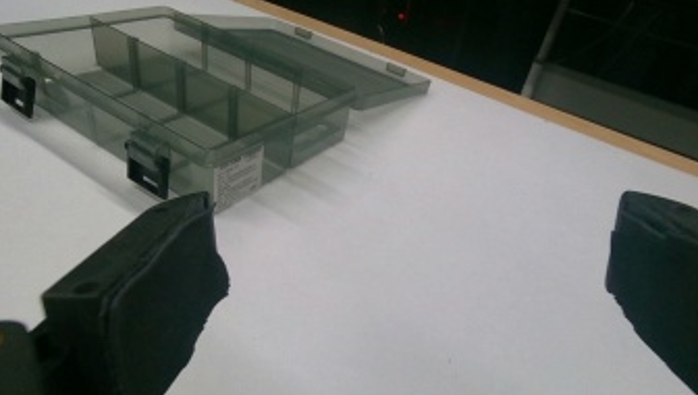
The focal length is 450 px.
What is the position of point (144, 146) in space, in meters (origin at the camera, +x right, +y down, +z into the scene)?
(-0.102, -0.026, 0.230)

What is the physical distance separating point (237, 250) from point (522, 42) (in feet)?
5.425

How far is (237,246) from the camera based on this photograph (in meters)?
0.228

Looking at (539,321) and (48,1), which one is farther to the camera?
(48,1)

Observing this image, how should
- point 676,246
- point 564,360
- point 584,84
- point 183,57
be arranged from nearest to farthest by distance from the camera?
point 676,246, point 564,360, point 183,57, point 584,84

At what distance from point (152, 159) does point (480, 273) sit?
180 mm

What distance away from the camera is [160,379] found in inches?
2.83

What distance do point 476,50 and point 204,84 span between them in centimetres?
159.2

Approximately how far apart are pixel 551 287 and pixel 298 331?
14.0cm

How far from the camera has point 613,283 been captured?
8.9 centimetres

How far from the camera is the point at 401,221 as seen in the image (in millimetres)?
264

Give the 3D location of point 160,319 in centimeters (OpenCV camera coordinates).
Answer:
(-2.9, 1.9, 7.1)

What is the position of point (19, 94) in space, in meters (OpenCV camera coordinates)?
(-0.201, -0.063, 0.282)

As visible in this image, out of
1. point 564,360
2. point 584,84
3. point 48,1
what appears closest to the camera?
point 564,360

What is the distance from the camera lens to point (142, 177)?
0.243 m

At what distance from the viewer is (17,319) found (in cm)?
18.0

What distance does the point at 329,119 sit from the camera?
29.4 centimetres

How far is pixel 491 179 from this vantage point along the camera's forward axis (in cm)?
31.9

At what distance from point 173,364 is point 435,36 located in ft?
6.301

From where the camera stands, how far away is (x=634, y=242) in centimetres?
8.2

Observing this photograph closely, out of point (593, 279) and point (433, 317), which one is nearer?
point (433, 317)

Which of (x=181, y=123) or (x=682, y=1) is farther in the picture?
(x=682, y=1)
